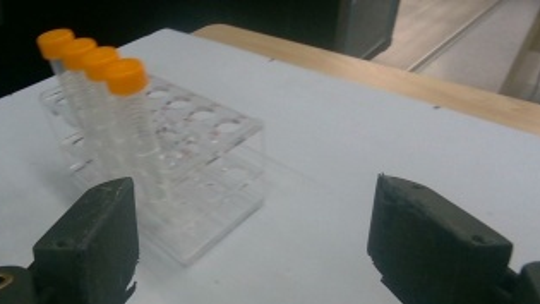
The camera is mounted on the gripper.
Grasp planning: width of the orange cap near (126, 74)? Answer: ~19 mm
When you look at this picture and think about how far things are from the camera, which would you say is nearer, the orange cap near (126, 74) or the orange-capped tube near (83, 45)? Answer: The orange cap
